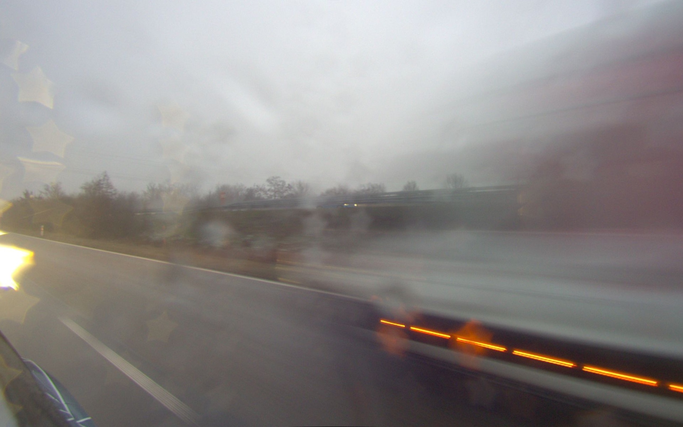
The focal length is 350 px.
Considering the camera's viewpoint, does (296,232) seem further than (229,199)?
No

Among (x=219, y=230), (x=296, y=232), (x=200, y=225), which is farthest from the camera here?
(x=200, y=225)

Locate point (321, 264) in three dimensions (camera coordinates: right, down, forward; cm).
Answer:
(-60, 209, 1447)

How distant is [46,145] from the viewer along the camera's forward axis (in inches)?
124

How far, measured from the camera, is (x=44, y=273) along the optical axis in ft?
33.0

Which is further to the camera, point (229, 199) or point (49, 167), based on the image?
point (229, 199)

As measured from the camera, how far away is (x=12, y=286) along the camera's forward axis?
314 inches

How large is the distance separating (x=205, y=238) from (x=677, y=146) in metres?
31.0

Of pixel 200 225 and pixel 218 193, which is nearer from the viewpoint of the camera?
pixel 200 225

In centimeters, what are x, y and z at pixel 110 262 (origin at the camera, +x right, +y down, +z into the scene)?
(-804, 172, 1260)

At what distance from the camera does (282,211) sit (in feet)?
91.6

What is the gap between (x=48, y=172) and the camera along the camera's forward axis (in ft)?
10.2

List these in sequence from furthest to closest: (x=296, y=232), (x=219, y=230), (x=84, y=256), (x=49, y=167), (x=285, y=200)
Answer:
(x=219, y=230) → (x=285, y=200) → (x=296, y=232) → (x=84, y=256) → (x=49, y=167)

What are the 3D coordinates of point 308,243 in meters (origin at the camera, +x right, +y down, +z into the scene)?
(-1.73, 1.89, 21.90)

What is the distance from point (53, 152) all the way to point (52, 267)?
437 inches

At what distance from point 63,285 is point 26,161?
251 inches

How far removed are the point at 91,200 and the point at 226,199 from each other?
22.7 m

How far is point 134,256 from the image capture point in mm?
14479

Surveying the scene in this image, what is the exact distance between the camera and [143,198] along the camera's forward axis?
4276 cm

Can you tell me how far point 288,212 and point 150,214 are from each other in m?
35.0

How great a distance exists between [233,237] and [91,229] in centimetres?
2072

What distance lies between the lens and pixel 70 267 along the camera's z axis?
455 inches

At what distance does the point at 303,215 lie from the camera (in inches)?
998
